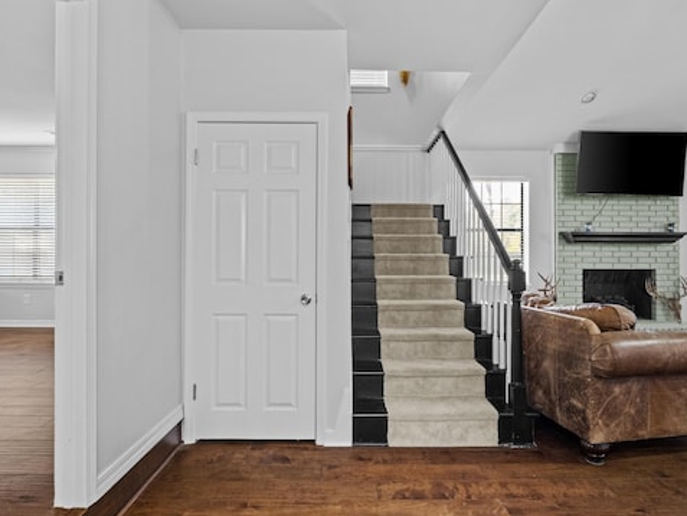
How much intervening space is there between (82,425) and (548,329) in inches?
103

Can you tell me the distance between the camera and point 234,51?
3.47 meters

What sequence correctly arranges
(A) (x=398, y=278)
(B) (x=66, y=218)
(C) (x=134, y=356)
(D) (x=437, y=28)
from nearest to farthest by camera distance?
(B) (x=66, y=218), (C) (x=134, y=356), (D) (x=437, y=28), (A) (x=398, y=278)

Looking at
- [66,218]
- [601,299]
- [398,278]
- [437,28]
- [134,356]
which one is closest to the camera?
[66,218]

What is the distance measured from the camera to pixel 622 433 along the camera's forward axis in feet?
10.0

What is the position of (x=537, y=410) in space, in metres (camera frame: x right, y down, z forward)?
(1.29, 1.01, 3.58)

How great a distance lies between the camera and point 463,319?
4.28 meters

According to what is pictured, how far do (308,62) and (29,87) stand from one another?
3.10 metres

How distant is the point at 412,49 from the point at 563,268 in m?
4.57

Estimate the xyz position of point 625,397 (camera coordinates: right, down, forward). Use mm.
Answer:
(1599, 786, 3040)

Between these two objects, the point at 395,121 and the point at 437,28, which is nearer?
the point at 437,28

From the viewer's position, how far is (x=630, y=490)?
9.06ft

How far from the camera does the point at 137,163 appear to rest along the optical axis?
282 cm

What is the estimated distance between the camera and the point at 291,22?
3.35 m

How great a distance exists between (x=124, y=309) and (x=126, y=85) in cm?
109

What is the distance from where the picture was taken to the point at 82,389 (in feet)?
7.52

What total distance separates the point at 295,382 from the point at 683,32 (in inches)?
196

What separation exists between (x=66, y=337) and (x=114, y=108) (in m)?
1.06

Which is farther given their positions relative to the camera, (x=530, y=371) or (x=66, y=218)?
(x=530, y=371)

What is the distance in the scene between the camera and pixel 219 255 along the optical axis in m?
3.50

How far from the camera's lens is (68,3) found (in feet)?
7.45

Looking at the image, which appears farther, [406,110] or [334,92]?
[406,110]

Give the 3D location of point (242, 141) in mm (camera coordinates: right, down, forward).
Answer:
(-644, -743, 3480)
